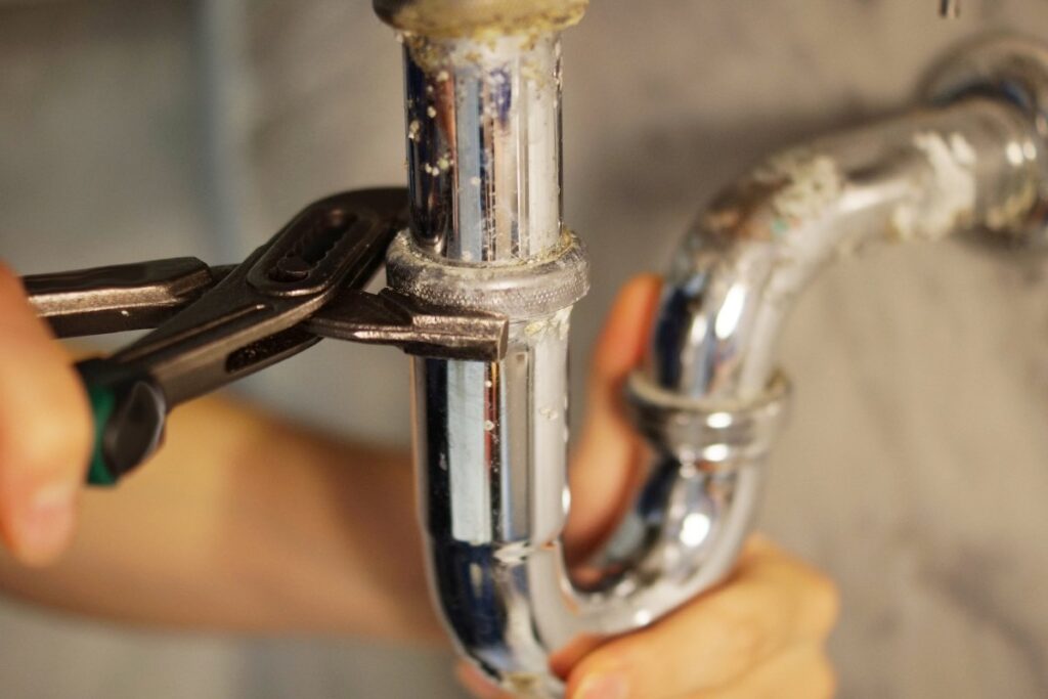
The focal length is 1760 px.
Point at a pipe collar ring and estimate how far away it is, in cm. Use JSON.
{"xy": [490, 279], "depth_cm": 36.7}
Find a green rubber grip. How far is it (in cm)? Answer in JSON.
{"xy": [122, 419], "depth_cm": 32.5}
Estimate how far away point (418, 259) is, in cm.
37.8
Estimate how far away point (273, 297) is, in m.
0.368
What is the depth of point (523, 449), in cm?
39.7
